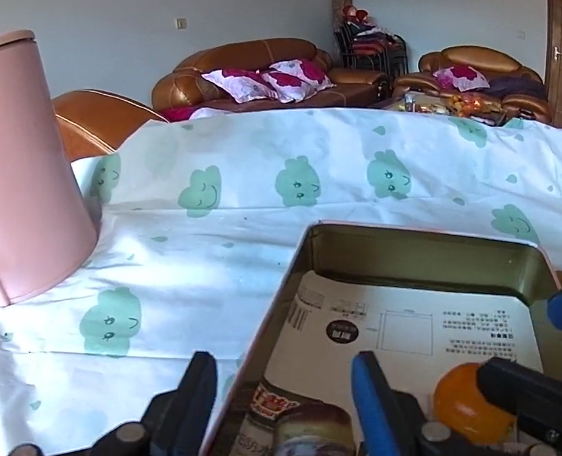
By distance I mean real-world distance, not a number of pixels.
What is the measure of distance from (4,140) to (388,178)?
350 millimetres

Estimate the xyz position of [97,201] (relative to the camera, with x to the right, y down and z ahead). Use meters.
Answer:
(-0.198, -0.033, 0.370)

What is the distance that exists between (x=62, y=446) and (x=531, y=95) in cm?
395.0

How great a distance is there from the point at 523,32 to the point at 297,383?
459.8 centimetres

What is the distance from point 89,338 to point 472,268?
0.25 meters

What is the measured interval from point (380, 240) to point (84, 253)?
0.25 metres

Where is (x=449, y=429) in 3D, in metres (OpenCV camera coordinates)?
(0.040, 0.046, 0.071)

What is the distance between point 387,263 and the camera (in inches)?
9.26

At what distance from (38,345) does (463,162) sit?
0.43 meters

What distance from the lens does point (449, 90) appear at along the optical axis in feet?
9.92

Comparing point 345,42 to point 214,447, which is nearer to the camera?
point 214,447

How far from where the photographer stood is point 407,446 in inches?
2.70

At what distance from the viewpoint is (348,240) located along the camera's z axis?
0.23m

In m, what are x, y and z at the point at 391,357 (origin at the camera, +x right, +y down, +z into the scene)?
(0.060, 0.069, 0.188)

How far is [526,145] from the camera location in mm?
358

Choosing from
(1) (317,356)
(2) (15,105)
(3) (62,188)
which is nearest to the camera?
(1) (317,356)

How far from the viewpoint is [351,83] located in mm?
3289

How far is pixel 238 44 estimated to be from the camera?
2.87 meters

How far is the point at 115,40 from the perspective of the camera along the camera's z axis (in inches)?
84.94

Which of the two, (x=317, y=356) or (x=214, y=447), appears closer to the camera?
(x=214, y=447)

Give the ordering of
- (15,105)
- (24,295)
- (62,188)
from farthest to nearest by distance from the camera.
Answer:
(62,188) → (24,295) → (15,105)

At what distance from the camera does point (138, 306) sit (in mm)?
235

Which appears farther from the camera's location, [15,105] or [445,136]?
[445,136]
